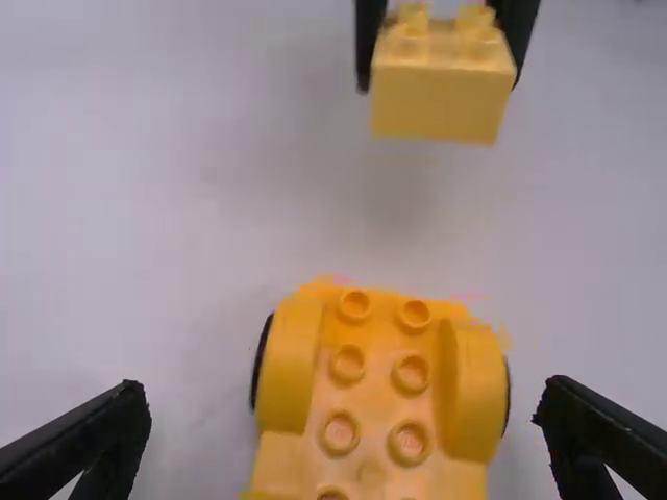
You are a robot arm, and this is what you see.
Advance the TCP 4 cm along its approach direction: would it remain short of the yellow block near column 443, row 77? No.
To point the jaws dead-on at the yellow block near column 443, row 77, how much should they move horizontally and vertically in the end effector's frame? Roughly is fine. The gripper should go 2 cm to the right and 7 cm up.
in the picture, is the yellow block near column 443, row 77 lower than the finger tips No.
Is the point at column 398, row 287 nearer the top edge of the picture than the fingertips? Yes.
